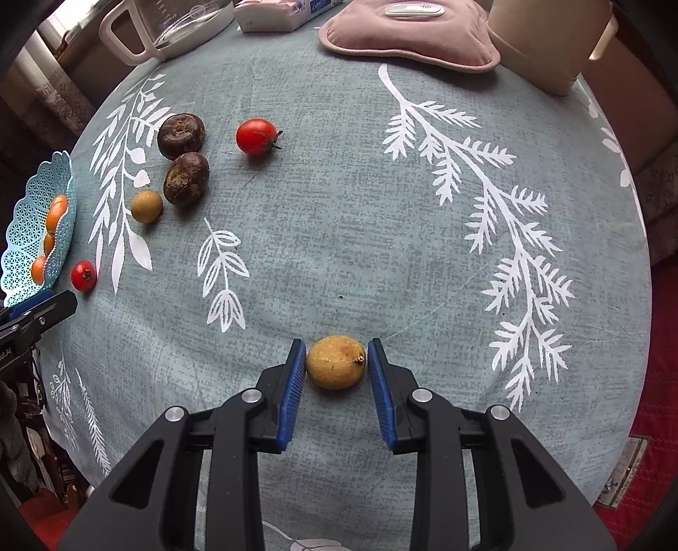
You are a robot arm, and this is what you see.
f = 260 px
<question>The tan round fruit at (x=335, y=364) — depth (centimeters)?</question>
<answer>11.3 cm</answer>
<question>The surface at (x=289, y=414) — depth (centimeters)?</question>
<answer>7.7 cm</answer>
<question>The surface at (x=291, y=385) — depth (centimeters)?</question>
<answer>8.7 cm</answer>
<question>The surface at (x=209, y=248) — depth (centimeters)?</question>
<answer>15.3 cm</answer>
<question>The surface at (x=550, y=342) — depth (centimeters)?</question>
<answer>11.8 cm</answer>
<question>The surface at (x=421, y=201) — depth (centimeters)?</question>
<answer>14.2 cm</answer>
<question>What distance separates the surface at (x=209, y=371) from the camera (centimeters)?</question>
<answer>13.9 cm</answer>
<question>Report the depth value at the surface at (x=193, y=117). Report lengths in centimeters.</question>
<answer>15.9 cm</answer>
